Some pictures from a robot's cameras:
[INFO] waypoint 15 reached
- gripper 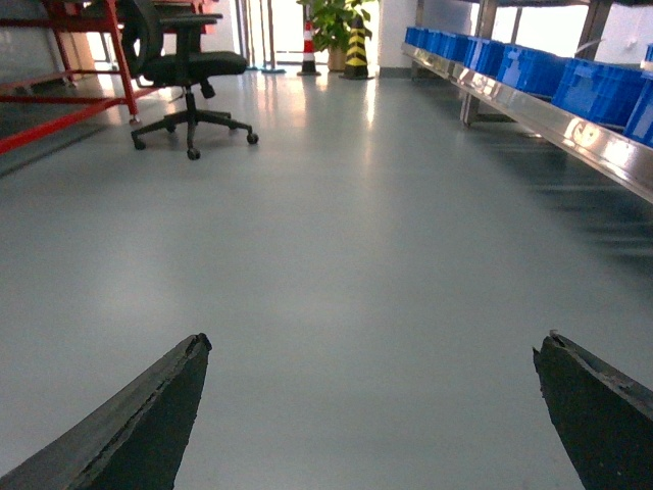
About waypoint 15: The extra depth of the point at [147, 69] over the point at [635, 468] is one hundred eighty-three centimetres.
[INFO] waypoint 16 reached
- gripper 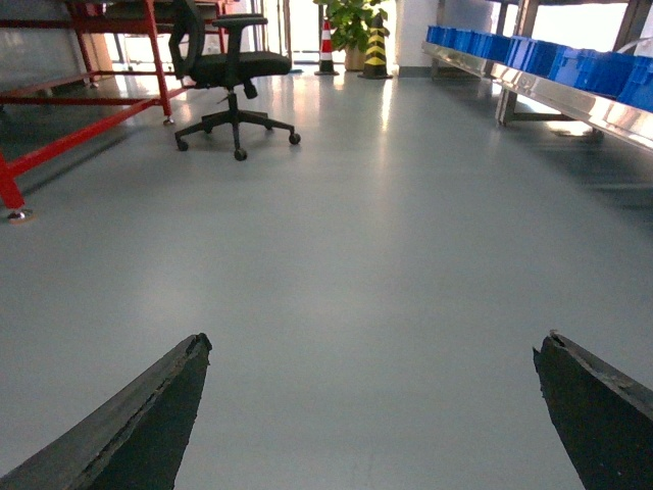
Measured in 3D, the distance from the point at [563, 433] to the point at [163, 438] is nine centimetres.
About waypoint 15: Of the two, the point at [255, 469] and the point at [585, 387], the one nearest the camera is the point at [585, 387].
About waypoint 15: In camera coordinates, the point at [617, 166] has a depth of one hundred four centimetres.
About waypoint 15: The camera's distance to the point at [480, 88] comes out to one hundred ninety-seven centimetres.
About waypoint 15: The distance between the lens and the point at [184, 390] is nine centimetres.
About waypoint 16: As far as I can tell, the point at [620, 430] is seven centimetres from the camera.
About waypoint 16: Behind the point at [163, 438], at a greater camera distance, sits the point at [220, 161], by one hundred ninety centimetres.
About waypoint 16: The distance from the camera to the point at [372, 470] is sixty-seven centimetres.
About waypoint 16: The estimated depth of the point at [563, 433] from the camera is nine centimetres.
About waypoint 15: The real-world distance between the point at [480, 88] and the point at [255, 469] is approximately one hundred ninety-four centimetres.
